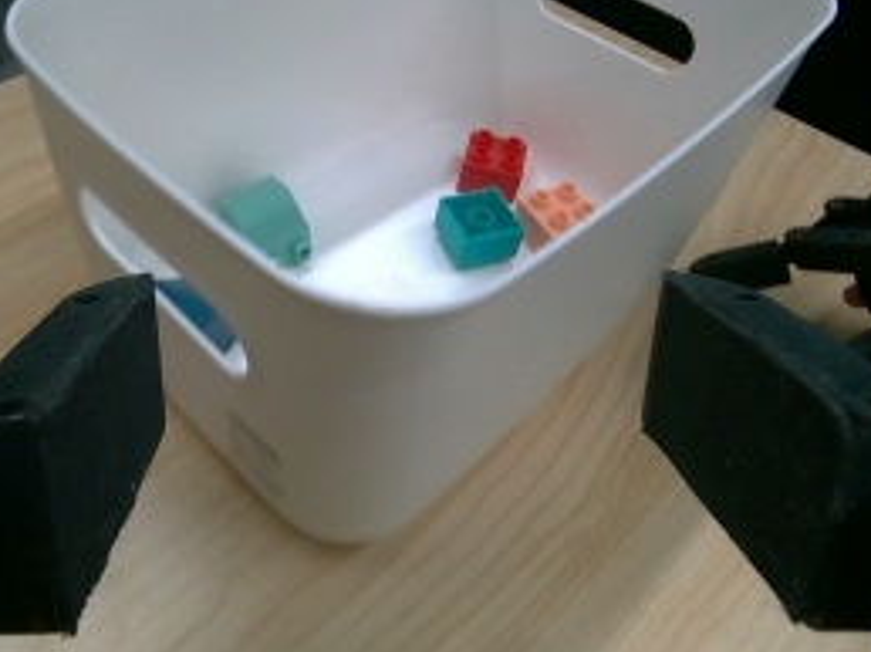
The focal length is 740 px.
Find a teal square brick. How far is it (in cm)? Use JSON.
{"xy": [474, 221], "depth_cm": 35.3}
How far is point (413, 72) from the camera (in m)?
0.40
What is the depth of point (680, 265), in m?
0.38
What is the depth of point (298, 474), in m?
0.22
